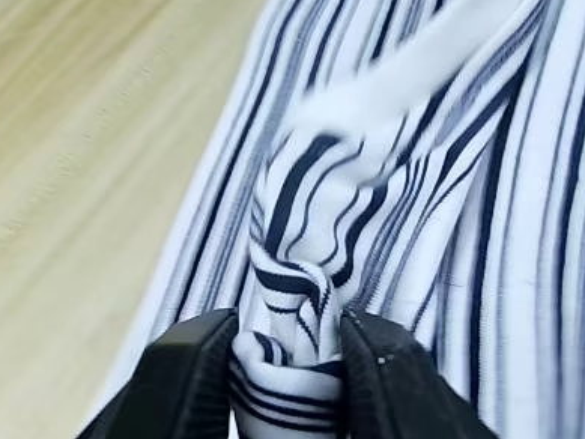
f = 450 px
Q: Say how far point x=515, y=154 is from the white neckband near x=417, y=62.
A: 4.4 cm
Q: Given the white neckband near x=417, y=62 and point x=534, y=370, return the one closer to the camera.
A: point x=534, y=370
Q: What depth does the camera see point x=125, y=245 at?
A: 15.5 cm
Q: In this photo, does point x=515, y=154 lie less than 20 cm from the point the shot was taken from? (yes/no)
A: yes
